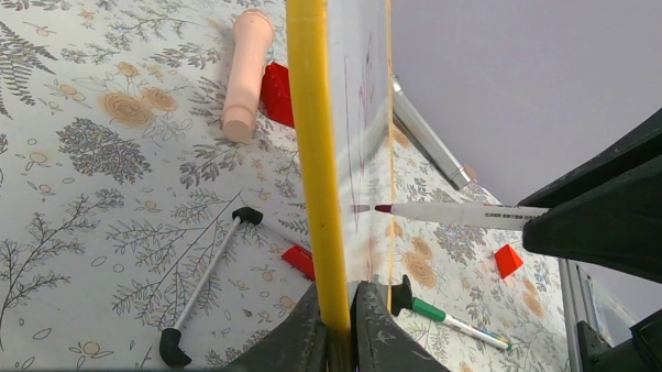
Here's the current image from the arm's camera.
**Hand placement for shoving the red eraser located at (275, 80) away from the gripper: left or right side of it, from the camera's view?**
right

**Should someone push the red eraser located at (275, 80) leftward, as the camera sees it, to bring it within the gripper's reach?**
no

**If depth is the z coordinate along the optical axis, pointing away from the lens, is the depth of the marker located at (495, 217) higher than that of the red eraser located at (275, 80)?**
no

